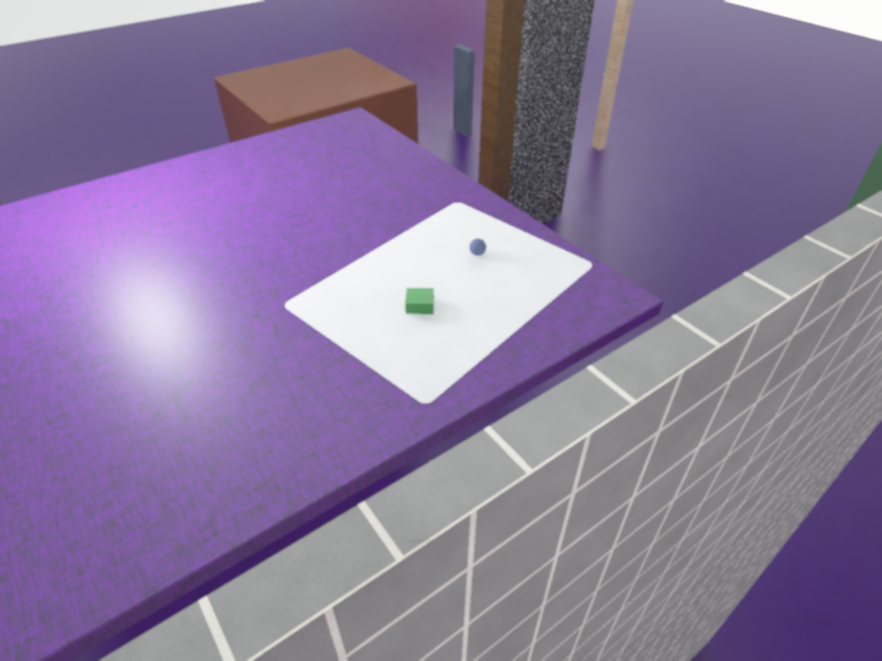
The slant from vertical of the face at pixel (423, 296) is 89°.
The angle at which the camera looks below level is 43°.
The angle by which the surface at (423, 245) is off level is 0°.
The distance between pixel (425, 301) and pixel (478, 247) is 16 cm.
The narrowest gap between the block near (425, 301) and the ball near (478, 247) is 12 cm.
